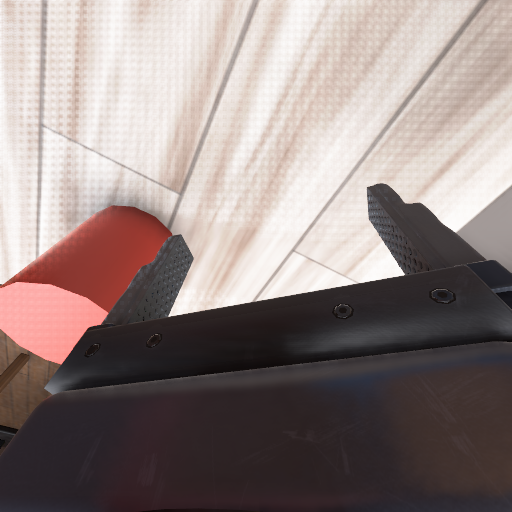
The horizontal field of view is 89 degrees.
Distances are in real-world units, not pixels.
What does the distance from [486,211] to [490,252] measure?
0.025 meters

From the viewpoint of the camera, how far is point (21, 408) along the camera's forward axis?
7.682 feet

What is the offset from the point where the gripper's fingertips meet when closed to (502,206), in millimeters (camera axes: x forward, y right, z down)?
(-28, 112, -7)

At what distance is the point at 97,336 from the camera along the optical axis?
0.080 metres

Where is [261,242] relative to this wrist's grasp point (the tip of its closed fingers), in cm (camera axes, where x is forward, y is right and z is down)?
(14.8, -0.2, 0.2)

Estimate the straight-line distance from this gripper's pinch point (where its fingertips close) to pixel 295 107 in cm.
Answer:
13.1

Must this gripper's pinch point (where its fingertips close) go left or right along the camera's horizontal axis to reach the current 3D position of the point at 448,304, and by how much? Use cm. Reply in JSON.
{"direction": "right", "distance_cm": 3.1}

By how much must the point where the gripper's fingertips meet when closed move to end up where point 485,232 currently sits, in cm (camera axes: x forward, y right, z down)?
(-2.6, 10.6, 0.6)

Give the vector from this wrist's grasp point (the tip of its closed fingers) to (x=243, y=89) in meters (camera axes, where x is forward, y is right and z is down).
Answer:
(0.062, -0.019, -0.122)

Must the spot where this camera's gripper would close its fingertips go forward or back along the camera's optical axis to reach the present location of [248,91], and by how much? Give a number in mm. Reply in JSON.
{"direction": "forward", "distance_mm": 62}

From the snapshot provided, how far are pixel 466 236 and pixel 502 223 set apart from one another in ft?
0.052

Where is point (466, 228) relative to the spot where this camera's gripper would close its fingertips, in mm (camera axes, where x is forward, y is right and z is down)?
(-16, 105, 3)

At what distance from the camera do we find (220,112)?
22.7 centimetres

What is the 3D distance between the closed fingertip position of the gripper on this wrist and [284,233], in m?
0.141

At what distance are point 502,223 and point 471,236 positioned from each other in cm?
1.4

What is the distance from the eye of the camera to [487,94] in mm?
208

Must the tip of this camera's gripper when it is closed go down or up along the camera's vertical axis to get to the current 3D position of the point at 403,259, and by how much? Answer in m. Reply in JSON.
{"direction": "down", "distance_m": 0.019}

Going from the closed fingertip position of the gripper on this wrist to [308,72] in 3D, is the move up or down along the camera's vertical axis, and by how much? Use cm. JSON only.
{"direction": "up", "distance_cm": 13.0}

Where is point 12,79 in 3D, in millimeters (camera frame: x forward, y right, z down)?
(223, -211, -153)

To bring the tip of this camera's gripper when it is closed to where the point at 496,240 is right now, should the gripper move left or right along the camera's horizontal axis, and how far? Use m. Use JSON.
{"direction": "right", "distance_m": 0.105}
